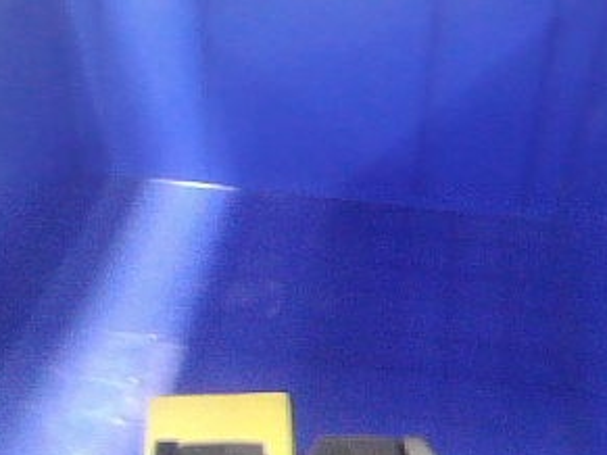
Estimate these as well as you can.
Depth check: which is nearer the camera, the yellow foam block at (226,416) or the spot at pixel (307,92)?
the yellow foam block at (226,416)

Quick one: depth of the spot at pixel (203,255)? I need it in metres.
0.600 m

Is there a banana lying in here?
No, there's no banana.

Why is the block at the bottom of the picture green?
The block at the bottom is actually yellow, not green.

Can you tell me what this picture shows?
It shows the smooth, mostly empty inside of a blue container, with a yellow block and some dark grey shapes at the bottom edge.

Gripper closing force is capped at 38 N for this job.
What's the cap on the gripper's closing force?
38 N

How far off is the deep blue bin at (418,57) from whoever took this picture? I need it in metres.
0.590 m

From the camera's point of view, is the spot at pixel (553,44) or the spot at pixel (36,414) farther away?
the spot at pixel (553,44)

